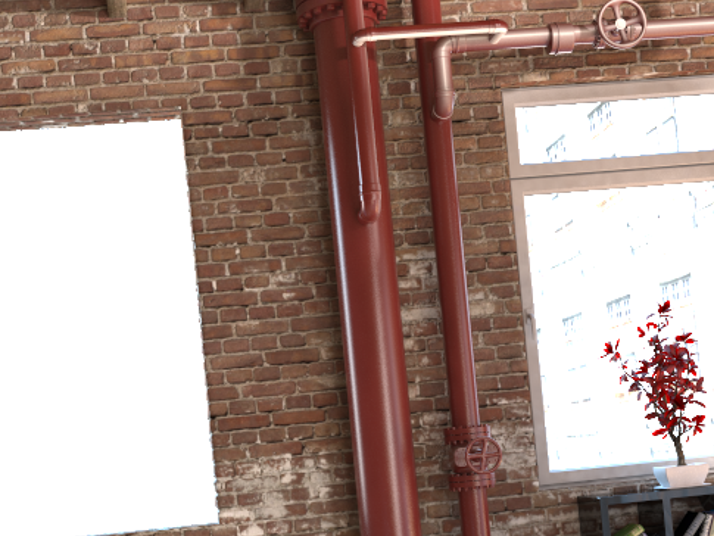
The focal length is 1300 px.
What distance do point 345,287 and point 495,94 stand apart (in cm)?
117

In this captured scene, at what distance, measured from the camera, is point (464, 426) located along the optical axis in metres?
5.43

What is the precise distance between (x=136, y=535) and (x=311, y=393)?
97 cm

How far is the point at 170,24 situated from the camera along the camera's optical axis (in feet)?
18.9

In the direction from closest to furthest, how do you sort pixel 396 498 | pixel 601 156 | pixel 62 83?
pixel 396 498 → pixel 62 83 → pixel 601 156

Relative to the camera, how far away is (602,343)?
5.93 metres

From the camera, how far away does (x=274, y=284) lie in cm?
565

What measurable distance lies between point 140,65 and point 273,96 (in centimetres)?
58

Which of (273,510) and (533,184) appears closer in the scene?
(273,510)

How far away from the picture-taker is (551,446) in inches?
229

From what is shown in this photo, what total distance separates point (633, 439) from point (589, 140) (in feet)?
4.48

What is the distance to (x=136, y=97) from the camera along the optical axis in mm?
5684

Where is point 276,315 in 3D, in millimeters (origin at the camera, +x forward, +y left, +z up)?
(5633, 351, -208)

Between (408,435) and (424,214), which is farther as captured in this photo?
(424,214)

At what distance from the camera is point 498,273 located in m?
5.81

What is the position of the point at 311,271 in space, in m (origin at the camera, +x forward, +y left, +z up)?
(5.68, 0.20, -0.02)

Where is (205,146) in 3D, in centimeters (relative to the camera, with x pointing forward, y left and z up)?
(569, 66, 52)

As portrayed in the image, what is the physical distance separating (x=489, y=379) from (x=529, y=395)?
192 mm

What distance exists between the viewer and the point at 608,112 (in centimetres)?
609

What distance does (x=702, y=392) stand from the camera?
18.0 feet

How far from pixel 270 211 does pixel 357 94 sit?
2.23 feet

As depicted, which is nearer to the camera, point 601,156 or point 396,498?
point 396,498

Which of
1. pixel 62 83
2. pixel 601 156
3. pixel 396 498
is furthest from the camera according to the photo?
pixel 601 156
